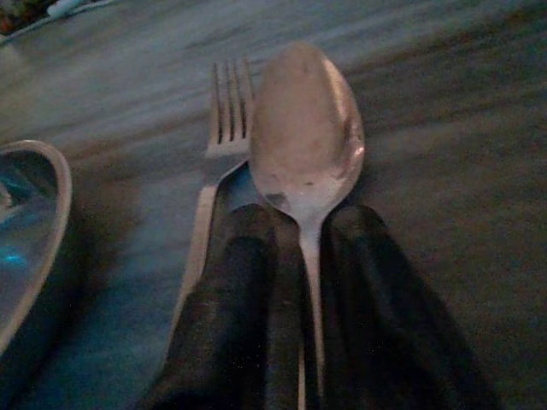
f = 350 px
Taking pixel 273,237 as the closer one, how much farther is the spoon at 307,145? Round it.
roughly 2cm
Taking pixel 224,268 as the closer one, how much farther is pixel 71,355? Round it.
roughly 3cm
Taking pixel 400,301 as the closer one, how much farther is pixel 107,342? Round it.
roughly 3cm
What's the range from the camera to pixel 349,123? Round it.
roughly 12cm
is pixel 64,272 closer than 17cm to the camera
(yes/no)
yes
